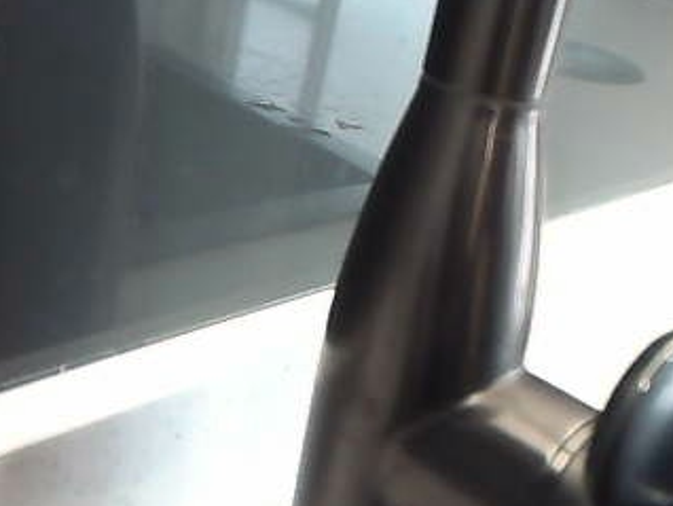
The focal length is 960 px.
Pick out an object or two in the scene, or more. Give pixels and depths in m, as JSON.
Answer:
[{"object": "pipe", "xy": [483, 140], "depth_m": 0.169}]

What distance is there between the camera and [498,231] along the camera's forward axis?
174mm

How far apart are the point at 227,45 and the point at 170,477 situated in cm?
10.5

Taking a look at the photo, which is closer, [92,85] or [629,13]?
[92,85]

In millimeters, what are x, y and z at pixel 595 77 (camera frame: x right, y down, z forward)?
(106, -72, 381)

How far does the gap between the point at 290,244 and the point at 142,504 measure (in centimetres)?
8.1

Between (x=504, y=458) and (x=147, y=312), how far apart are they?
0.371 feet

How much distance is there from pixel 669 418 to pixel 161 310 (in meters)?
0.177

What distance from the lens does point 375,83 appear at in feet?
0.909

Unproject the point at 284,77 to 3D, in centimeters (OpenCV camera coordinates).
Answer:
(-1.4, -4.6, 25.2)

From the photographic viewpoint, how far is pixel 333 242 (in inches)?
11.70

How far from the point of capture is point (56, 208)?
221 mm

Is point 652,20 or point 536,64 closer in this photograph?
point 536,64

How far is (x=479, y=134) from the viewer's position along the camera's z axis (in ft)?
0.554

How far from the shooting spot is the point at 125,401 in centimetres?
22.9

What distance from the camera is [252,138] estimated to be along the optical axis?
0.834ft

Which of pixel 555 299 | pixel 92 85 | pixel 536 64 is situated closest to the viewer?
pixel 536 64

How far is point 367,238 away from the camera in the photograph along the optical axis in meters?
0.181
